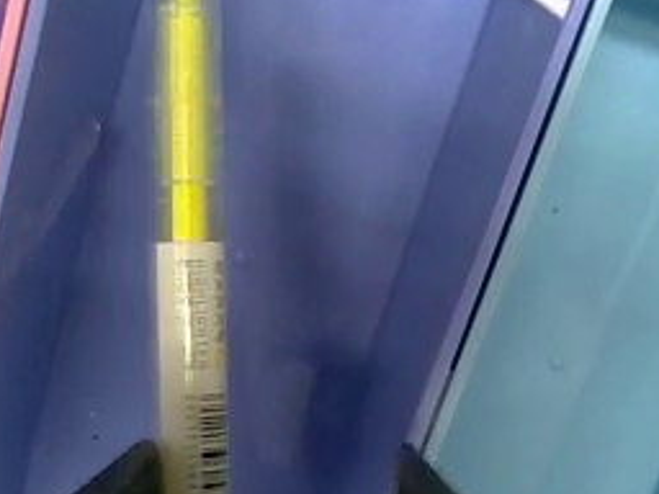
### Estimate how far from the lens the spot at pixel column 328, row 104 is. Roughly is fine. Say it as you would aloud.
Twenty-one centimetres.

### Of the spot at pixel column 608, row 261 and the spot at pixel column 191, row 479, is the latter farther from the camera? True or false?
False.

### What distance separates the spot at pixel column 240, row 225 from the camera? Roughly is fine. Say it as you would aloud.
Twenty-two centimetres.

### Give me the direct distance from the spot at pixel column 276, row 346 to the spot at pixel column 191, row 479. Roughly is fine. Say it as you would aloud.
Nine centimetres.

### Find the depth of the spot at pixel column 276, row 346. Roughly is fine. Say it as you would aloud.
Twenty-two centimetres.

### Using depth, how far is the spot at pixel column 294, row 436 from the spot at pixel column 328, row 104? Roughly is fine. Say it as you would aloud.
Eight centimetres.

